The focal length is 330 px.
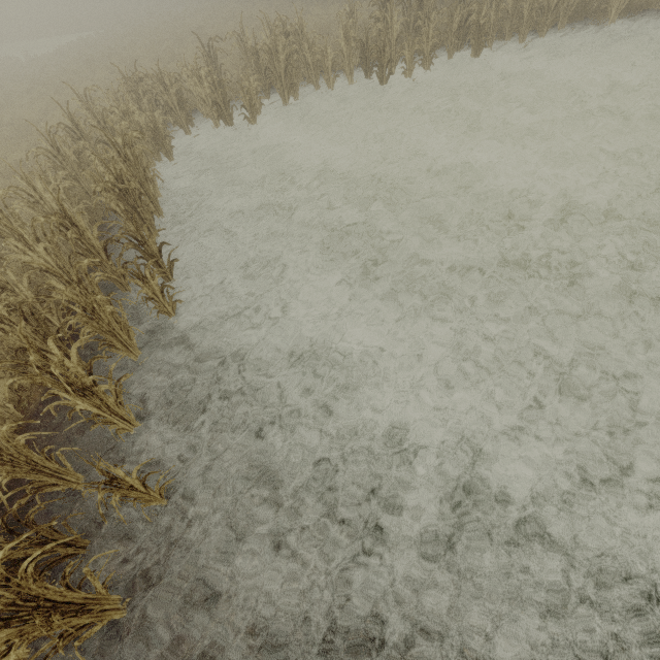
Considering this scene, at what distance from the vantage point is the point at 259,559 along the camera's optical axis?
3363mm

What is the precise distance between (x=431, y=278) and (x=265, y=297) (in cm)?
282

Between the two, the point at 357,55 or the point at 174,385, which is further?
the point at 357,55

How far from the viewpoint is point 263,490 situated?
3770mm

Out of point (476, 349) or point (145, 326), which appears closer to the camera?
point (476, 349)

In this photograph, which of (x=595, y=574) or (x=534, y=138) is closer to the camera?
(x=595, y=574)

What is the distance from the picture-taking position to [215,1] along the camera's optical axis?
28.0 meters

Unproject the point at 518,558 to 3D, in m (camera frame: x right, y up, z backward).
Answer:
(1.76, -2.13, -3.08)

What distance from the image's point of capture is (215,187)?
848 cm

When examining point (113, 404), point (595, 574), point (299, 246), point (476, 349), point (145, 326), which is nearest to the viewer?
point (595, 574)

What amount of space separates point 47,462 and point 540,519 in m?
5.23

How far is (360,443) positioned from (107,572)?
9.83 feet

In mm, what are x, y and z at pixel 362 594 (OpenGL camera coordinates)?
(303, -2464, -3074)

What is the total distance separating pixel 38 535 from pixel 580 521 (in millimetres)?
5093

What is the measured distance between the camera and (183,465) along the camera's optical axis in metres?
4.07

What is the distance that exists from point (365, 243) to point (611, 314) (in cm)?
388

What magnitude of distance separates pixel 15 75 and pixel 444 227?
29620 mm

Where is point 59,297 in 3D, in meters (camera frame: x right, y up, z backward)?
(-3.67, 0.44, -4.47)

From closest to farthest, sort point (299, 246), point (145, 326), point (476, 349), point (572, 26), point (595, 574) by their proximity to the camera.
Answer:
point (595, 574)
point (476, 349)
point (145, 326)
point (299, 246)
point (572, 26)

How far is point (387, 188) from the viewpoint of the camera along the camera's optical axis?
24.1ft

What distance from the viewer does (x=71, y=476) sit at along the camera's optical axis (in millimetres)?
3982

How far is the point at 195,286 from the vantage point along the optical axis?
614cm

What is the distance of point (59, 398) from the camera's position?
4.98 m
